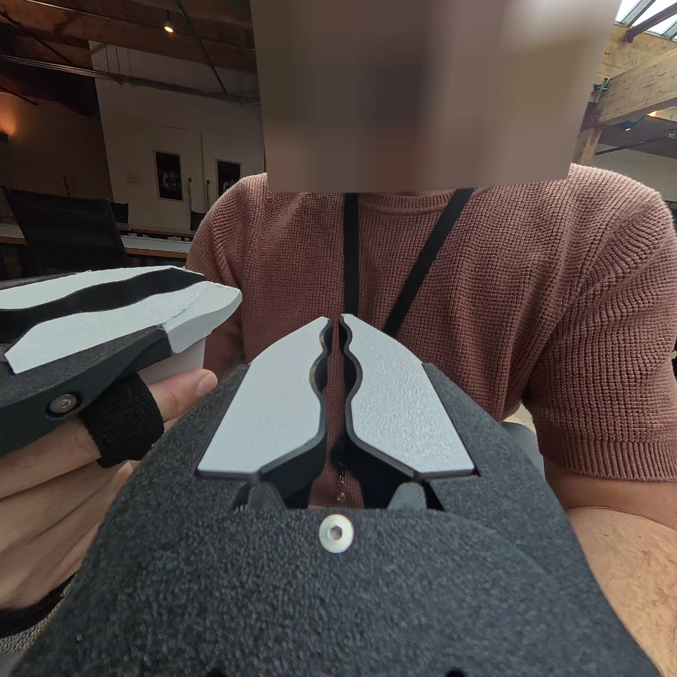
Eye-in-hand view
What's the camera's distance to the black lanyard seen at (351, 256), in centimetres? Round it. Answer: 31
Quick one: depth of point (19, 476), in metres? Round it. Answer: 0.09
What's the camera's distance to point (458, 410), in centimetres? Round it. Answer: 8
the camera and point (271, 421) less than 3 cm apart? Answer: No.
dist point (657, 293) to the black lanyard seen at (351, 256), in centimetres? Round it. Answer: 25
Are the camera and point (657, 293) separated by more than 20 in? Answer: No.
